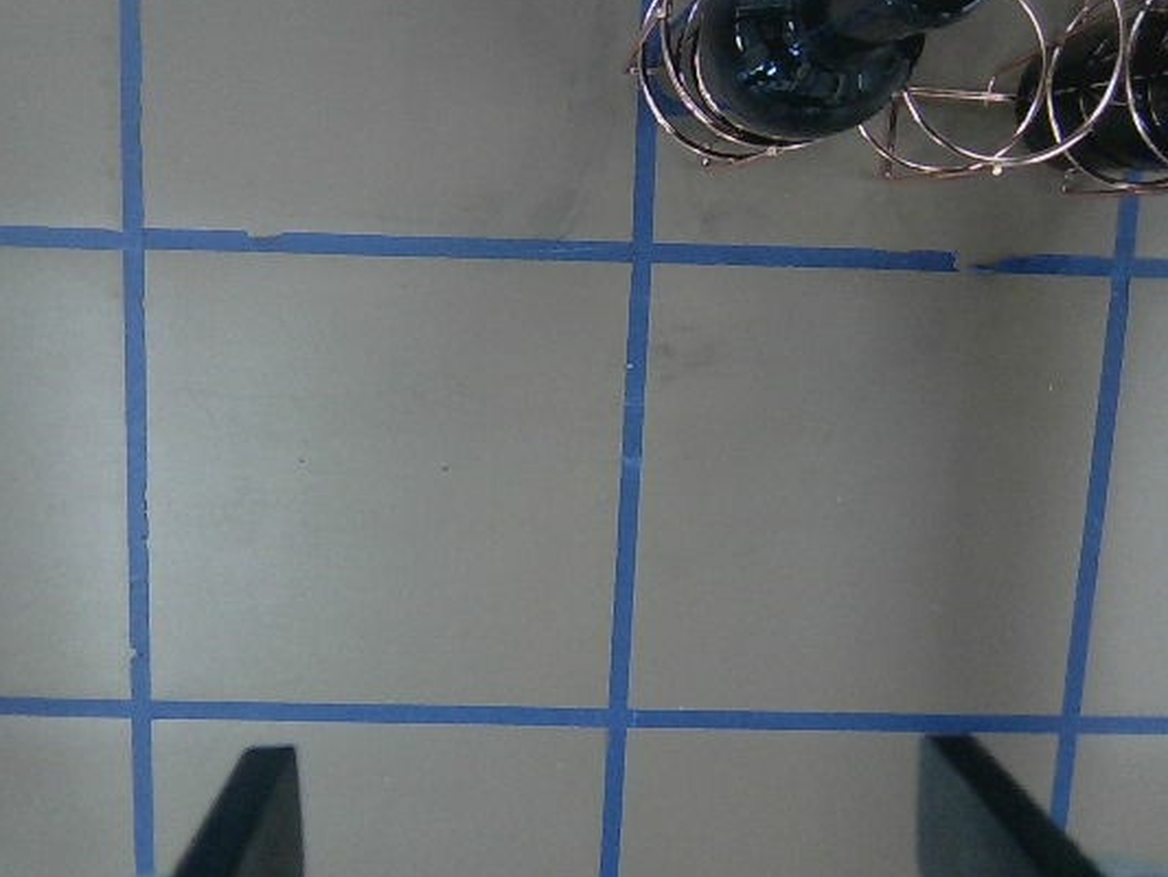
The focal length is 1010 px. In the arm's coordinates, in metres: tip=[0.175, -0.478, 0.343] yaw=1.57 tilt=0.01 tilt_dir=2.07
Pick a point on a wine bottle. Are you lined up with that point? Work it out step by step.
Wine bottle: pixel (816, 12)
Spot straight below the gripper: (544, 447)
Offset right in the image ~ 0.075 m
Offset up in the image ~ 0.153 m
Image right, in the arm's axes = (cos(yaw), sin(yaw)) = (cos(1.57), sin(1.57)) = (0.001, 1.000)
Image up, in the arm's axes = (-sin(yaw), cos(yaw)) = (-1.000, 0.001)
Move = offset right * image right + offset up * image up = 0.075 * (0.001, 1.000) + 0.153 * (-1.000, 0.001) = (-0.153, 0.075) m
New position = tip + move = (0.175, -0.478) + (-0.153, 0.075) = (0.022, -0.403) m
Length of the move = sqrt((-0.153)**2 + 0.075**2) = 0.170 m
Lined up (within 0.02 m)? 0.170 >= 0.02, so no
